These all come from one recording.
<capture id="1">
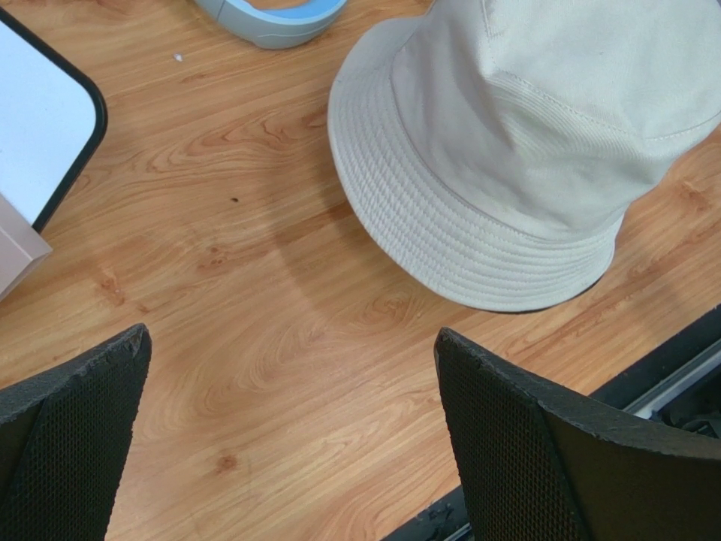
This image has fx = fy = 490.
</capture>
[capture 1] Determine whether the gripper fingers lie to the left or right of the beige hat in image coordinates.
Left.

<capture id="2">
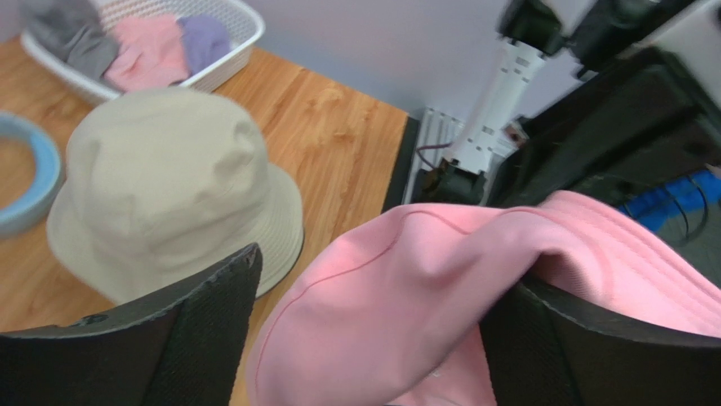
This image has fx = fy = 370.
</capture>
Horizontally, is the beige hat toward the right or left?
Left.

